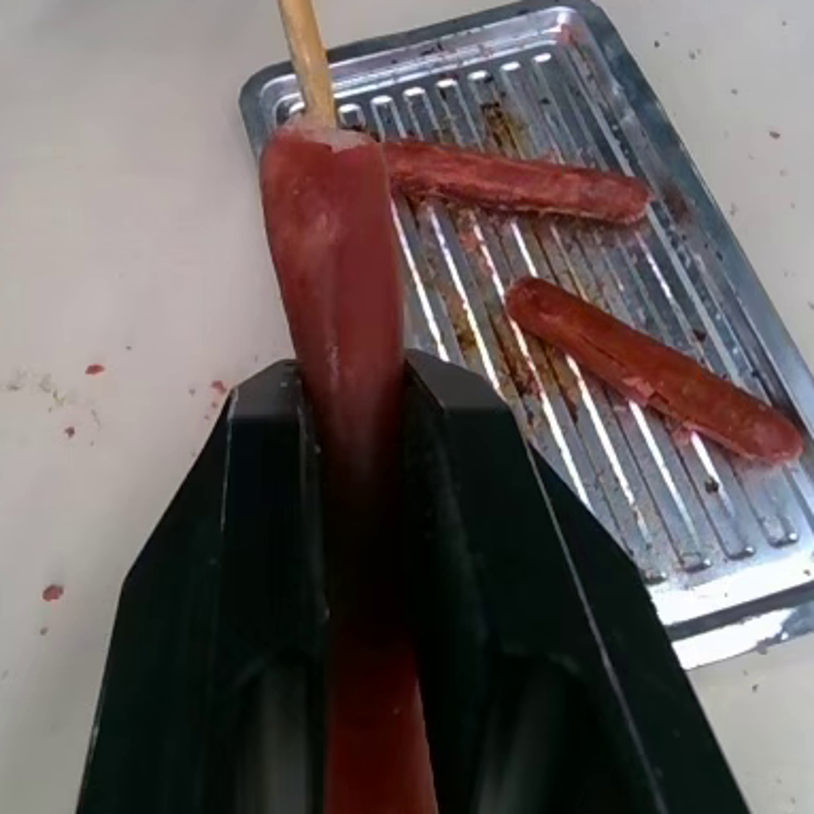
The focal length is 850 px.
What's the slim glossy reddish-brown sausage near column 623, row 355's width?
0.7 inches
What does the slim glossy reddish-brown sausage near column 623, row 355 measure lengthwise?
3.5 inches
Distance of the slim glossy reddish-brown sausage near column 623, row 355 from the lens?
9.5 inches
